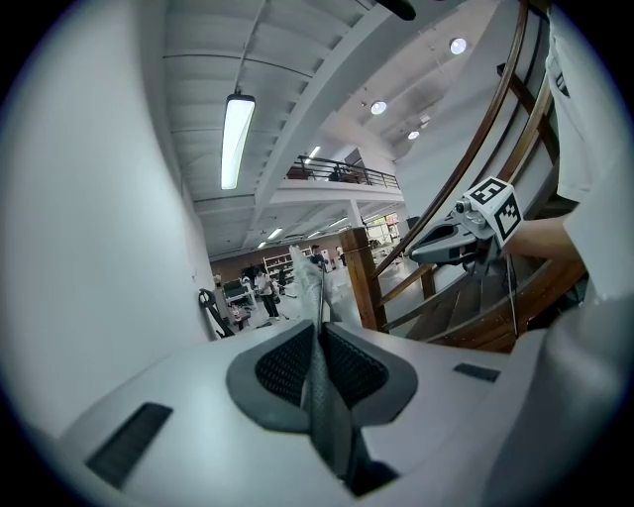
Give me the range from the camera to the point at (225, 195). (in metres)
2.257 m
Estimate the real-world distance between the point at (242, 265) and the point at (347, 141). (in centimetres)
617.0 cm
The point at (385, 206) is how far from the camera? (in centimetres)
521.5 cm
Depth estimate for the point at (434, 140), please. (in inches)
52.0 in
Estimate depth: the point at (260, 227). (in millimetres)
4257 mm
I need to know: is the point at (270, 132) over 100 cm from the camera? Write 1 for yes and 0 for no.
1
